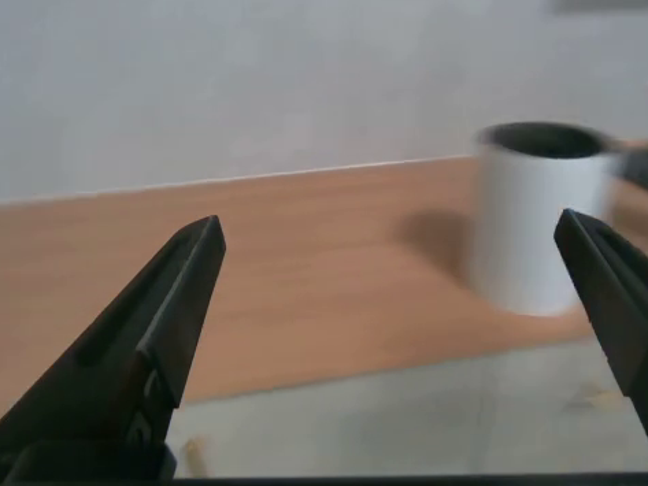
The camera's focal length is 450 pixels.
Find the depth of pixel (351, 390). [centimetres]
51.1 centimetres

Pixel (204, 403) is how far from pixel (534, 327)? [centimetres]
38.4 centimetres

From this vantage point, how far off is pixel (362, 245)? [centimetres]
70.3 centimetres

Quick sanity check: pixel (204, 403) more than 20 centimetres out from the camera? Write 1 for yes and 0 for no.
1

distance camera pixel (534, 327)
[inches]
20.2 inches

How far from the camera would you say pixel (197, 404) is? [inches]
18.8 inches

